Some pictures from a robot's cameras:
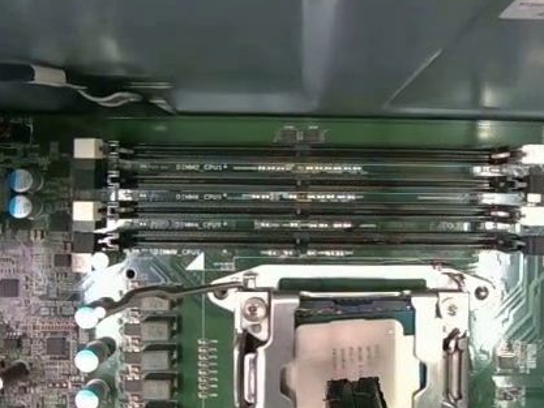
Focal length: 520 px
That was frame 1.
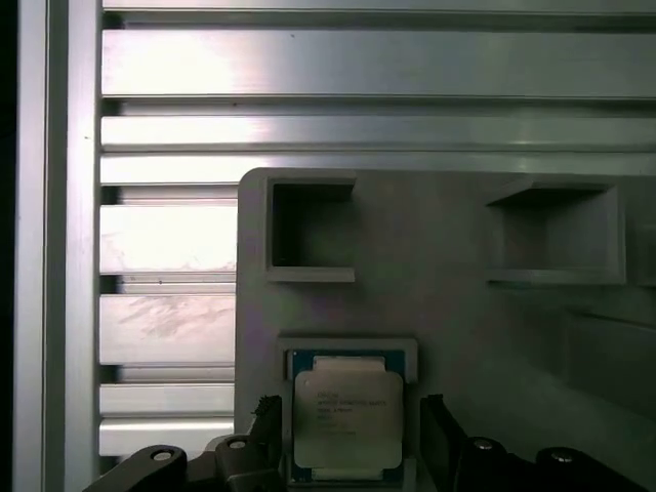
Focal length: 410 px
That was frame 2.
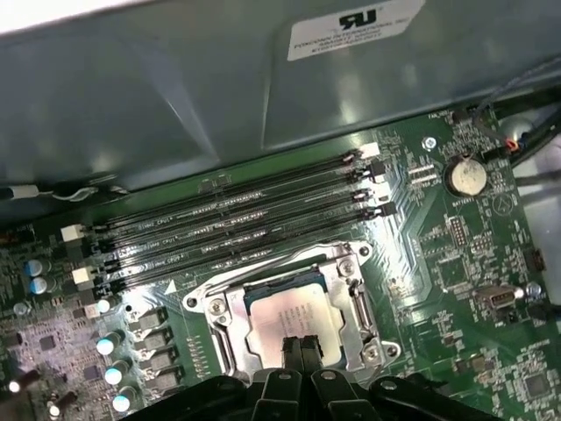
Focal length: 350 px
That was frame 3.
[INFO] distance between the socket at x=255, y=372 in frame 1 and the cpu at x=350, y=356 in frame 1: 33 mm
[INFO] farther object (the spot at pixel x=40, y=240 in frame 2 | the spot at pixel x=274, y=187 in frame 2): the spot at pixel x=40, y=240 in frame 2
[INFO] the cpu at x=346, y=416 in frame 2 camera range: 158 mm
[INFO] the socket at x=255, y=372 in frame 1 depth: 181 mm
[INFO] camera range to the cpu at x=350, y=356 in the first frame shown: 179 mm
